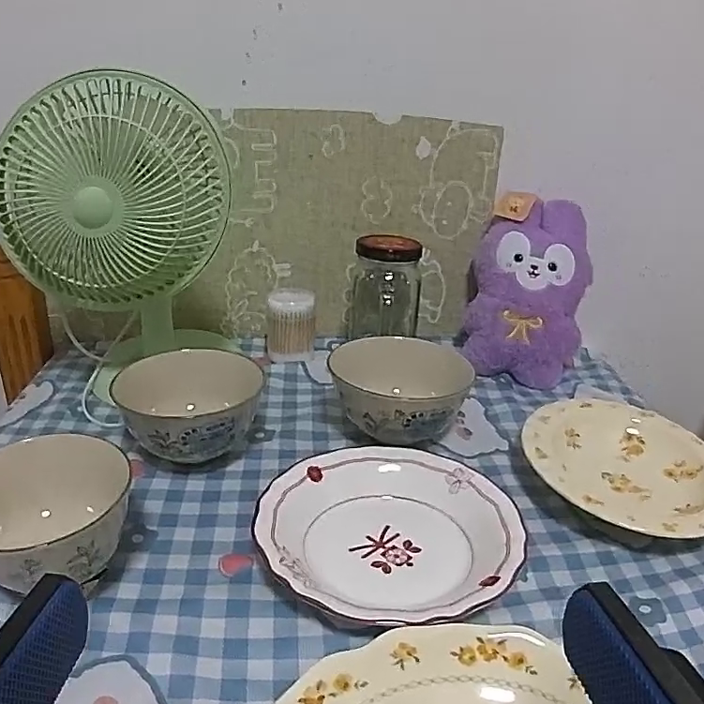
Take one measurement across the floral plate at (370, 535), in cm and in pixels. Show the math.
Physical size ≈ 17.4 cm
Edge pixels: (254, 536), (524, 536)
Size in pixels = 524 - 254 = 270 px
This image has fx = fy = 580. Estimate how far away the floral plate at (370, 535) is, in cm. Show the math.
Depth = focal length · physical size / size in pixels = 580 · 17.4 / 270 = 37.4 cm
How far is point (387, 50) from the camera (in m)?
0.549
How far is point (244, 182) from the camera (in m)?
0.620
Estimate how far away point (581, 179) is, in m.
0.625
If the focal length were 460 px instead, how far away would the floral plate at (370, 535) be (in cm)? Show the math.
Depth = focal length · physical size / size in pixels = 460 · 17.4 / 270 = 29.6 cm
